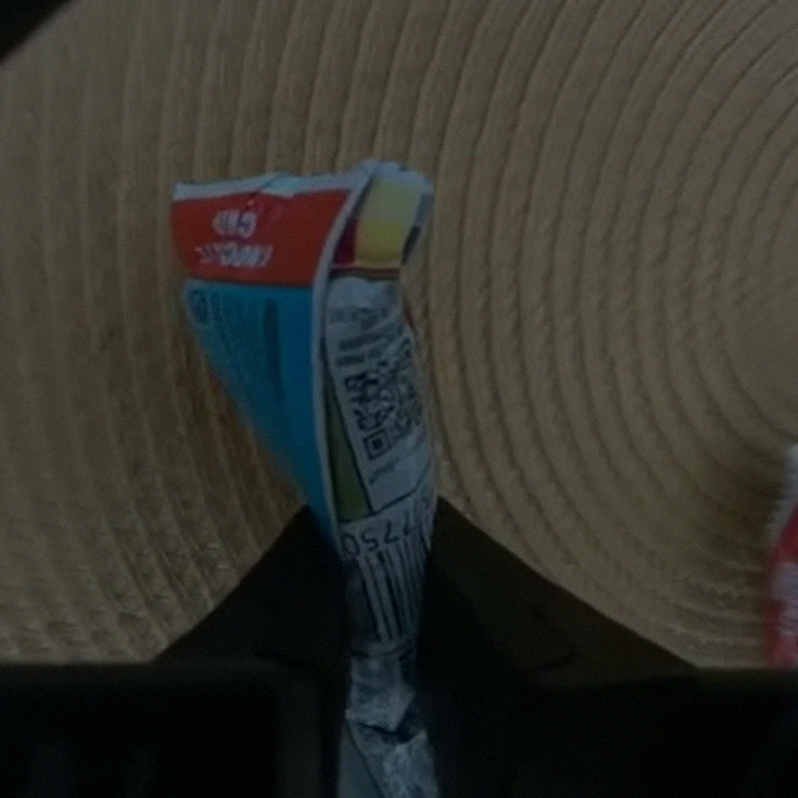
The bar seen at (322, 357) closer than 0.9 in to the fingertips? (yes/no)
No.

